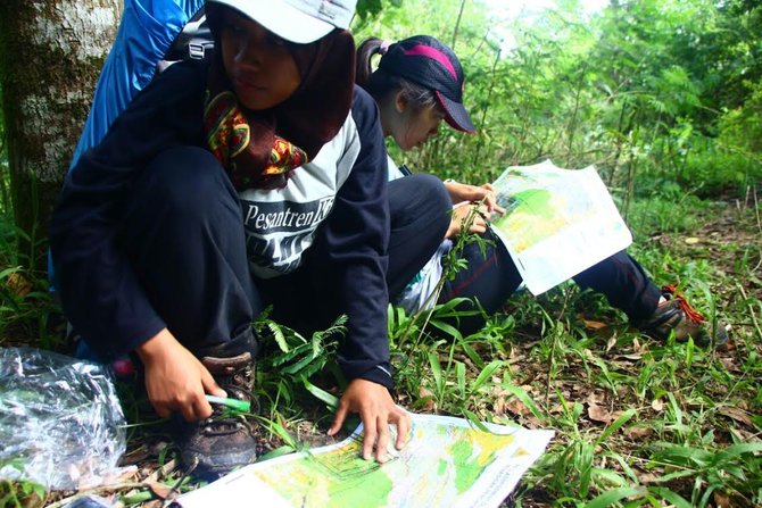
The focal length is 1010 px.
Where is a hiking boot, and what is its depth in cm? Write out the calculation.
Pixel: (223, 423)
Opposite edges: (207, 476), (243, 352)
Size in pixels = sqrt((243 - 207)**2 + (476 - 352)**2) = 129 px
Actual size ~ 23.8 cm
Depth = focal length * actual size / size in pixels = 1010 * 23.8 / 129 = 186.3 cm
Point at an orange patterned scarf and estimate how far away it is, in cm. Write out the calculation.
Pixel: (241, 147)
Opposite edges: (204, 108), (286, 182)
Size in pixels = sqrt((286 - 204)**2 + (182 - 108)**2) = 110 px
Actual size ~ 20.4 cm
Depth = focal length * actual size / size in pixels = 1010 * 20.4 / 110 = 187.3 cm
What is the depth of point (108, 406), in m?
1.91
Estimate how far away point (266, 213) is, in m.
2.00
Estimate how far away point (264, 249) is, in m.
2.03
